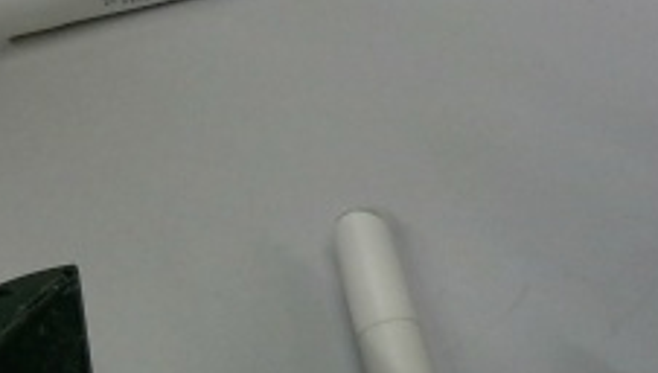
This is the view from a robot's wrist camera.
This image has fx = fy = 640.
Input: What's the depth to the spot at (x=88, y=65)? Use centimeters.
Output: Approximately 19.5cm.
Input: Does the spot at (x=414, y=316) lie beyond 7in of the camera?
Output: no
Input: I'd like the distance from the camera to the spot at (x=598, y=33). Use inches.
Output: Its depth is about 6.6in.
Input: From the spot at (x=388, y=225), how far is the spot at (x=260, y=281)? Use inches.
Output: My estimate is 1.2in.
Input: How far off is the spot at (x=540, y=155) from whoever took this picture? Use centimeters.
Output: Roughly 14.9cm.
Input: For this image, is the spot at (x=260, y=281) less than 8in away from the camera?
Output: yes
